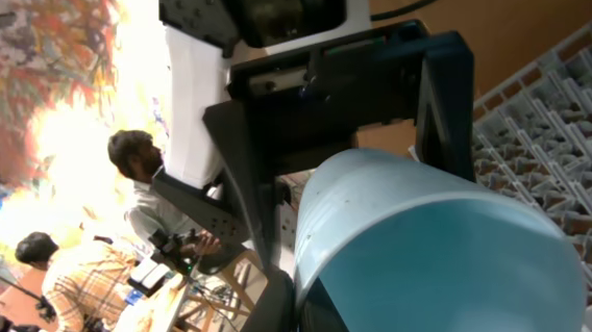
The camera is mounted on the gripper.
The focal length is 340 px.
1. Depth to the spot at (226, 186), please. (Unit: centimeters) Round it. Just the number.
39
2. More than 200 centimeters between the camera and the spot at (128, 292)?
No
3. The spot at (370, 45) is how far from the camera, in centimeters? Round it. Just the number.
16
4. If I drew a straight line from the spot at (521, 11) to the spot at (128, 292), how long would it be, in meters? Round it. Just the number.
1.78
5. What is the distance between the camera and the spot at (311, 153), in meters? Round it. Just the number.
0.20
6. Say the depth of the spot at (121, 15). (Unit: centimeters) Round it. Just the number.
208
